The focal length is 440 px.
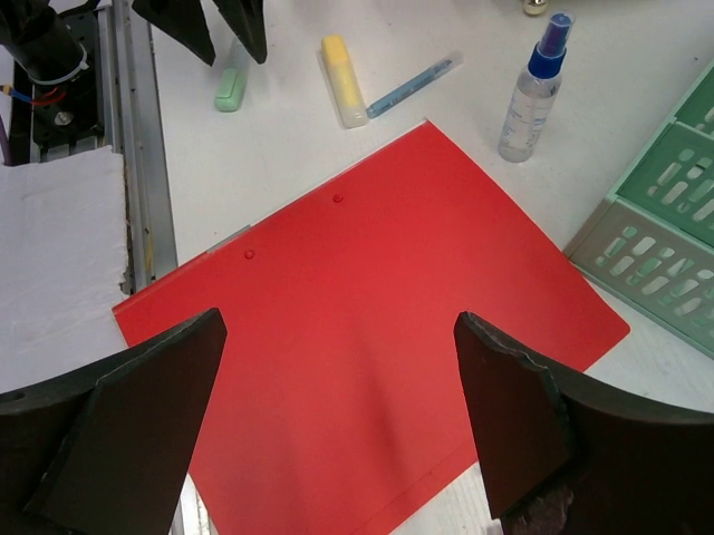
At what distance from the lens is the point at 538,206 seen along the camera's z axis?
372 mm

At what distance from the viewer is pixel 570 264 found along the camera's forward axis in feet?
1.107

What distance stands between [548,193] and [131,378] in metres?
0.368

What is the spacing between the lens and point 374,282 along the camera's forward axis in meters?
0.340

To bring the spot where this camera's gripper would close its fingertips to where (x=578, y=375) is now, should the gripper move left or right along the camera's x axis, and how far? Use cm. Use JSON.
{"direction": "right", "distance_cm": 5.4}

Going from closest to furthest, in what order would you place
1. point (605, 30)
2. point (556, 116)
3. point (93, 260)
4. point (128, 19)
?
point (93, 260), point (556, 116), point (605, 30), point (128, 19)

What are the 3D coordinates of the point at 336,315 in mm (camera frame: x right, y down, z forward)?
(-16, 32, 331)

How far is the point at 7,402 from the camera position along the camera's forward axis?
7.1 centimetres

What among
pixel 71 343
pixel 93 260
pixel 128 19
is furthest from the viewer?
pixel 128 19

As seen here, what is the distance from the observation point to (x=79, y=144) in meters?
0.449

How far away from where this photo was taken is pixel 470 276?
1.111 ft

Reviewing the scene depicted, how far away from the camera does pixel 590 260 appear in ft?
1.064

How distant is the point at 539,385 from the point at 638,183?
330 millimetres

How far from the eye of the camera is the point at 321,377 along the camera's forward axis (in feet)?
1.030

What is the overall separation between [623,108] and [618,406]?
1.420 ft

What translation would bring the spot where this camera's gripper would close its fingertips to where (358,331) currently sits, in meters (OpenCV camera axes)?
(0.007, 0.026, 0.177)

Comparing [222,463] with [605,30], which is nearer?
[222,463]

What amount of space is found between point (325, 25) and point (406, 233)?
0.969 feet

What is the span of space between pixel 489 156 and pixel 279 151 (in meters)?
0.197

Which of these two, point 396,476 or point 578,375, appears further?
point 396,476

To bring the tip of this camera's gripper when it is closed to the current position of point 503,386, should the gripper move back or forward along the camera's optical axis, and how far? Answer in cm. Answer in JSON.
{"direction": "back", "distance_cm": 4.5}

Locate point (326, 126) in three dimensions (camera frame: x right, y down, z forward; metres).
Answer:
(-0.031, -0.145, 0.428)

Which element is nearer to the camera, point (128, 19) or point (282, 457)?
point (282, 457)

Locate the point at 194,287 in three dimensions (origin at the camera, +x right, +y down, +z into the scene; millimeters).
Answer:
(-129, 10, 345)

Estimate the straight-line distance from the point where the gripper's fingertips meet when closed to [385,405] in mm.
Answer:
175

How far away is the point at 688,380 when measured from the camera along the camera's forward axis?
30.3cm
